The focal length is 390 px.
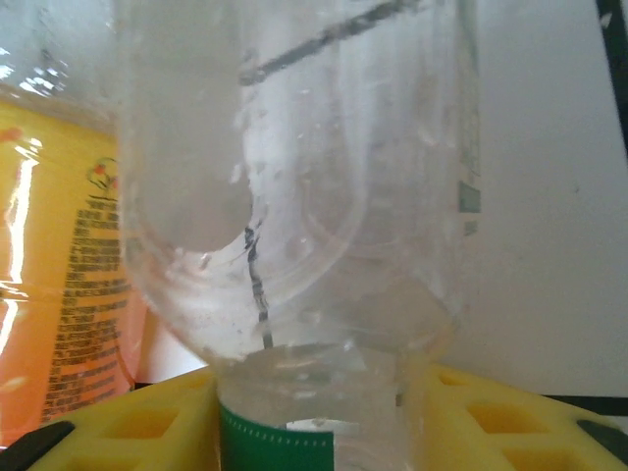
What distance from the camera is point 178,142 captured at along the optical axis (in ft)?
0.45

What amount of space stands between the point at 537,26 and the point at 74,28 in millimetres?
178

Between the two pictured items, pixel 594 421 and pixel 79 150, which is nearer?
pixel 594 421

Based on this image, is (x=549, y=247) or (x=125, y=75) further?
(x=125, y=75)

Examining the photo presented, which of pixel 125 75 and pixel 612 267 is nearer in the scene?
pixel 612 267

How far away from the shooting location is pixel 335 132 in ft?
0.35

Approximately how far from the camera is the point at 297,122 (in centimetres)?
11.2

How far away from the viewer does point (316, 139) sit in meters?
0.11

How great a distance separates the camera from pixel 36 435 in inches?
2.38

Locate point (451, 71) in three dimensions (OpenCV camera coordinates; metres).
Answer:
(0.033, -0.040, 0.091)

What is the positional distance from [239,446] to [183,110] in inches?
4.37

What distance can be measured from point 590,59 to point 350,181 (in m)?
0.06

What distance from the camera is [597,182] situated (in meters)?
0.08

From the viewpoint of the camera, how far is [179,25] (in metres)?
0.14

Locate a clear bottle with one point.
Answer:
(294, 196)

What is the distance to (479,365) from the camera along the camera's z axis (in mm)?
92

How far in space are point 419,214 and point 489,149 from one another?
22mm

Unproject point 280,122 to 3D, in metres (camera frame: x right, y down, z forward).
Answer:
(-0.010, -0.035, 0.115)
